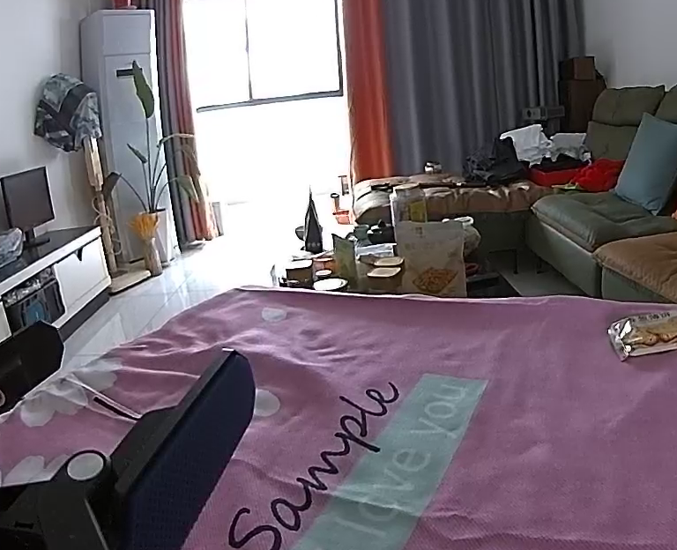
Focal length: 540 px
14 ft: is the point at x=52, y=286 farther than that from the camera?
=> no
What distance separates the point at x=442, y=62 from the camera? In feet, please. No need to be exact.
=> 12 ft
Using depth, how far is the point at x=374, y=274 from the point at x=260, y=478? In feet, please. No need to be exact.
=> 3 ft
From where this photo was taken, how far away is the point at x=78, y=324? In feet, please. No need to be exact.
=> 9 ft
The point at x=260, y=478 — depth? In feet, please. No need to be exact.
=> 1 ft
